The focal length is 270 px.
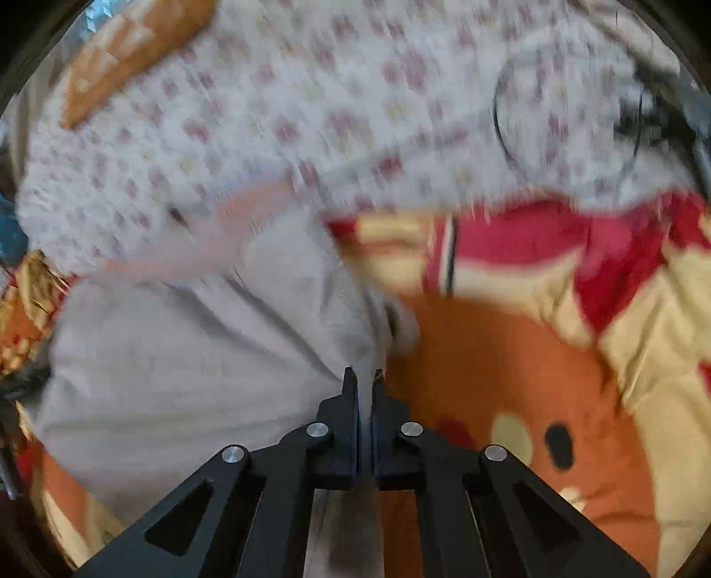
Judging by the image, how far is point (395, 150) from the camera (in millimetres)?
248

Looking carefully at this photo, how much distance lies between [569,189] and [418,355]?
255 mm

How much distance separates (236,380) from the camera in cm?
13.4

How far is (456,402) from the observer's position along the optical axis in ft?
0.504

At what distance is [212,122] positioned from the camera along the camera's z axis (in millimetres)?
246

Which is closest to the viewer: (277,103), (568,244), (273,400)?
(273,400)

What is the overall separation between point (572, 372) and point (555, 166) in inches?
9.49

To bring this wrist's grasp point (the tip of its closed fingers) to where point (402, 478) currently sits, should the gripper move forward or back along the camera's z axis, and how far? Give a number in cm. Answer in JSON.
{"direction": "back", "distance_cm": 6.4}

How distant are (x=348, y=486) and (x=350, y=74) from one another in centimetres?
34.9

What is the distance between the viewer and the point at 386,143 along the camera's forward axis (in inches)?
9.69

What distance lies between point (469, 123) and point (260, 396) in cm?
30.8

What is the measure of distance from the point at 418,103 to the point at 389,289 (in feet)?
0.665

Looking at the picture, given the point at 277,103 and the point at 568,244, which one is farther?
the point at 277,103

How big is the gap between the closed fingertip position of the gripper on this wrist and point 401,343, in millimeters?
56

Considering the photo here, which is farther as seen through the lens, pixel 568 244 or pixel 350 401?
pixel 568 244

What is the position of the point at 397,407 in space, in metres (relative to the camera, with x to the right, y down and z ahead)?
(0.013, 0.036, 0.090)

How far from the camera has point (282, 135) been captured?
0.249 m

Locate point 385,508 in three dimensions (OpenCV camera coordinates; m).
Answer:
(0.014, 0.108, 0.114)

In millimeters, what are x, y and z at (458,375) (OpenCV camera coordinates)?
(64, 47, 166)

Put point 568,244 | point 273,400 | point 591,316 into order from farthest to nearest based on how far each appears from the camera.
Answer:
1. point 568,244
2. point 591,316
3. point 273,400

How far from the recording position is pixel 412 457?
0.069 metres

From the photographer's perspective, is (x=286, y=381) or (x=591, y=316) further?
(x=591, y=316)

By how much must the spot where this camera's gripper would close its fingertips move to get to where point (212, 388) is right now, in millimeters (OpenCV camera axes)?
(-83, 11, 2)

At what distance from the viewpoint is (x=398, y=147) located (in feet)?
0.809

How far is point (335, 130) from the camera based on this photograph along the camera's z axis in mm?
245

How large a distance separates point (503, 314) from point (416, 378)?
0.092 meters

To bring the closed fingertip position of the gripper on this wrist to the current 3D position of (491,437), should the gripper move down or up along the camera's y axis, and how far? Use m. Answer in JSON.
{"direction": "down", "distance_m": 0.043}
